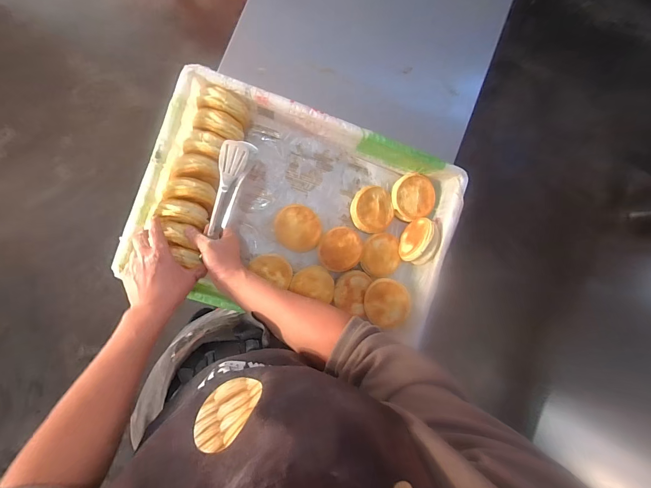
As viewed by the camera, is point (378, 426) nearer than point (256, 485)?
No

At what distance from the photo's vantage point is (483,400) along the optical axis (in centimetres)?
184.2

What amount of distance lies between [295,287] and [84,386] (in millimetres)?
368

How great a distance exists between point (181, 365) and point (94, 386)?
0.377ft

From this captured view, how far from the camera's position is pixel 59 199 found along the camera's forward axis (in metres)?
1.466

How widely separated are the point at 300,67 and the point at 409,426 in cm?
101.9

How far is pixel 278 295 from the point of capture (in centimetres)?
50.8

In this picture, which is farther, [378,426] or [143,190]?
[143,190]

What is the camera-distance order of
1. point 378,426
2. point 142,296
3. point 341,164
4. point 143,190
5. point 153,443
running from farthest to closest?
point 341,164 > point 143,190 > point 142,296 > point 153,443 > point 378,426

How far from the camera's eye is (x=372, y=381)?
0.372 meters

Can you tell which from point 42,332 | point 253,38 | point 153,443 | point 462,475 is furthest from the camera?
point 42,332

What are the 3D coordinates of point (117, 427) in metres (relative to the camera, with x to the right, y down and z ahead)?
(-0.259, 0.230, 0.380)

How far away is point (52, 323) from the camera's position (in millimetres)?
1497

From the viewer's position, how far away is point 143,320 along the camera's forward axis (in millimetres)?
440

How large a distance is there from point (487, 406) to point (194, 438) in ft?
6.669

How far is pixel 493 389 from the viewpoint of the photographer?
1.822 metres

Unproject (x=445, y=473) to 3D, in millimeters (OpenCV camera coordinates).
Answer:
(89, 169, 225)

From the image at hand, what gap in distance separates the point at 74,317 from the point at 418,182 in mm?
1789

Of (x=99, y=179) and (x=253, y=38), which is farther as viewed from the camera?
(x=99, y=179)

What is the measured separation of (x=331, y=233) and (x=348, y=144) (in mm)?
216

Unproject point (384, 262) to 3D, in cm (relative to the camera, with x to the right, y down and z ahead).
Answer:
(13.5, 4.2, 69.2)

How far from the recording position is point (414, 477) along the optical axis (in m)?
0.225

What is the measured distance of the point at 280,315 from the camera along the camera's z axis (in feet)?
1.618
